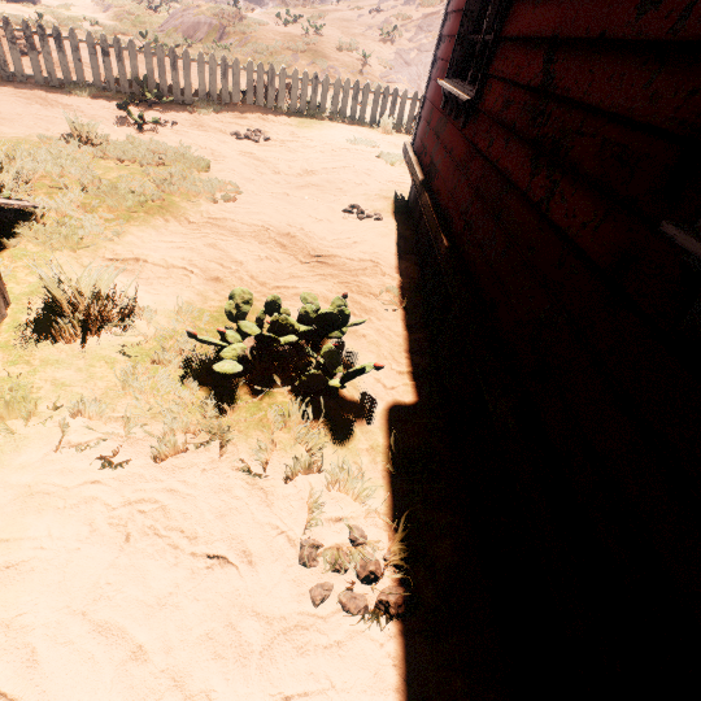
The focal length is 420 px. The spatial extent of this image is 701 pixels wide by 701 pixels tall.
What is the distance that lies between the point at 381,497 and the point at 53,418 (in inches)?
74.8

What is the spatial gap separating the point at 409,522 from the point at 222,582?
989mm

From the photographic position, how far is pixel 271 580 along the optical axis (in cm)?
193

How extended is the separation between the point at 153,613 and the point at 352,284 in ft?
10.5

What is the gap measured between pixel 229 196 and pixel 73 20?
64.8 ft

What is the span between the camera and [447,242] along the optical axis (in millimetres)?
3048

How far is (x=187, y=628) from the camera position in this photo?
1.72 metres

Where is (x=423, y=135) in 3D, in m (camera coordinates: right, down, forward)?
(0.90, -2.61, 5.02)

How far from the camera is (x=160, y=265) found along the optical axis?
3.89 metres

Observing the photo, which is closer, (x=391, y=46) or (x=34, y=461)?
(x=34, y=461)

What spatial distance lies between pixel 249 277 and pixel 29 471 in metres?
2.40

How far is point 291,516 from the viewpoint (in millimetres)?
2181

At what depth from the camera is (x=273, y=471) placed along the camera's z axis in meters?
2.40

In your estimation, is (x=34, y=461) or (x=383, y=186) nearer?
(x=34, y=461)

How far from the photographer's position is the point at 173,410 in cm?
251

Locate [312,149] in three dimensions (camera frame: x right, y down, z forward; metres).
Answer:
(-0.73, -3.86, 8.00)

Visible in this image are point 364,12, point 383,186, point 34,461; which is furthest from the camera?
point 364,12

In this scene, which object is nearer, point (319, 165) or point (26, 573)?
point (26, 573)

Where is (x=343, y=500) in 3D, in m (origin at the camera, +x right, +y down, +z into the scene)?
(-0.04, 0.83, 2.32)

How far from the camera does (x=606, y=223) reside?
143 centimetres

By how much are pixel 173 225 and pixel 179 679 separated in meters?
4.18

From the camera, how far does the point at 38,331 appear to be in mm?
2923

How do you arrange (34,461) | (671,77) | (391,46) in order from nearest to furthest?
1. (671,77)
2. (34,461)
3. (391,46)
